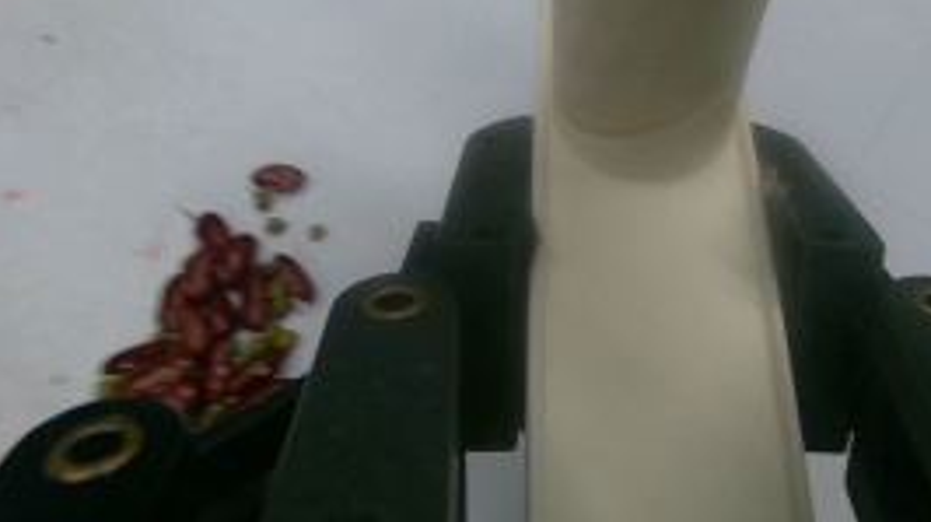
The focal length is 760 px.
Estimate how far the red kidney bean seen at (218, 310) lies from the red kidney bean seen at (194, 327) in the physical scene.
7 millimetres.
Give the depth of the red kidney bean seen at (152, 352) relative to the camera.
177 millimetres.
